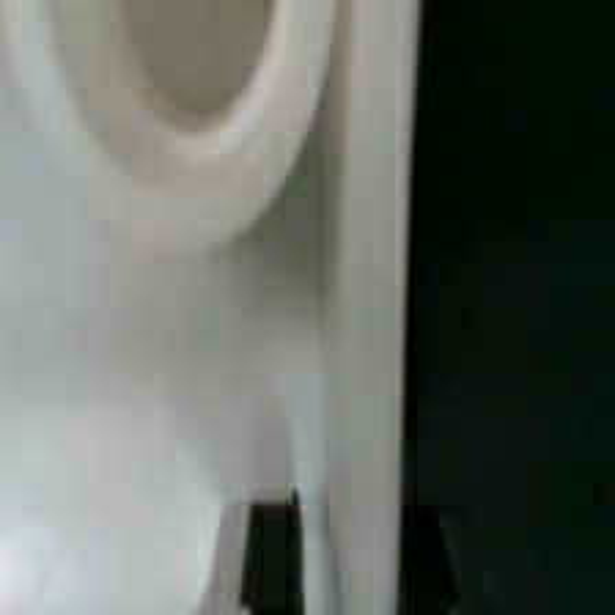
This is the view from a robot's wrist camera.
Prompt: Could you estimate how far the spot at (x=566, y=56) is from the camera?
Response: It's roughly 9.2 cm from the lens.

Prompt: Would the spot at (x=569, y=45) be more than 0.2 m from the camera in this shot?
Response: No

